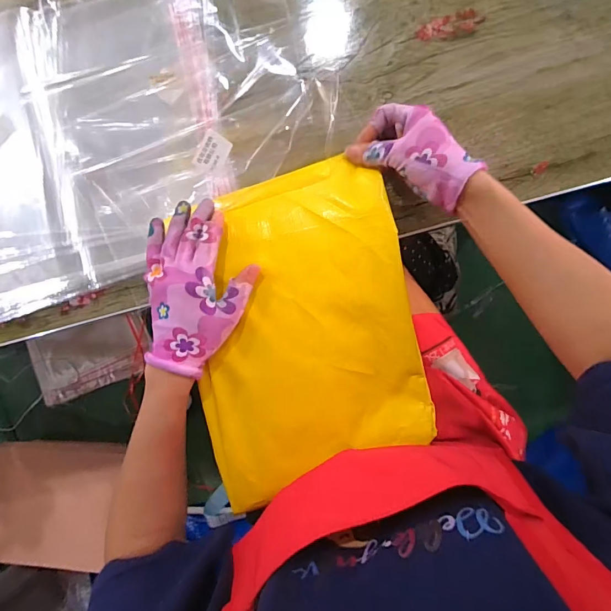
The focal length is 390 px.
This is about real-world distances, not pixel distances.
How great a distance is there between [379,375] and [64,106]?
499mm

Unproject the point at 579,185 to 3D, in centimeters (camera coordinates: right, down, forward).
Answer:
(29.7, -13.0, 42.7)

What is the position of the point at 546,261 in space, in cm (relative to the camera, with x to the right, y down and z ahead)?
(21.0, -3.8, 34.5)

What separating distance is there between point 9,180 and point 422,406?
581 millimetres

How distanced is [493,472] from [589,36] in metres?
0.465

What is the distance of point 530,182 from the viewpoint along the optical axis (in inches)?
17.07

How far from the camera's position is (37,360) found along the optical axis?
40.23 inches

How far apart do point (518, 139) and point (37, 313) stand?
622 millimetres

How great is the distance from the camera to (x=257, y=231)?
15.74 inches

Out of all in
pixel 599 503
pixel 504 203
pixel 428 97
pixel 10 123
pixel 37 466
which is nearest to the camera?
pixel 599 503

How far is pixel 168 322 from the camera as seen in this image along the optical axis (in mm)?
377

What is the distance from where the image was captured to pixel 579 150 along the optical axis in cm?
42.7

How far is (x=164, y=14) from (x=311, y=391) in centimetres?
48.8

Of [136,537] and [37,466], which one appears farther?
[37,466]

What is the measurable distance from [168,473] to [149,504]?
31 millimetres

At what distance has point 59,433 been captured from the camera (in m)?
1.042

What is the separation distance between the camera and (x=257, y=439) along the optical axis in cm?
39.7

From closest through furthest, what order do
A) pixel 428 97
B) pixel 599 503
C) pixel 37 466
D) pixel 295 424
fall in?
1. pixel 599 503
2. pixel 295 424
3. pixel 428 97
4. pixel 37 466

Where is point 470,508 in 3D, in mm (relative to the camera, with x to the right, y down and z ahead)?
(111, 136, 265)

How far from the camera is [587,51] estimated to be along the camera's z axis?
0.427 m

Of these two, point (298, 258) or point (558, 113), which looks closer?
point (298, 258)

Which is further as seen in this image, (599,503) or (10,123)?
(10,123)

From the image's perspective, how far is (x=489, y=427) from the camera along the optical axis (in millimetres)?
459
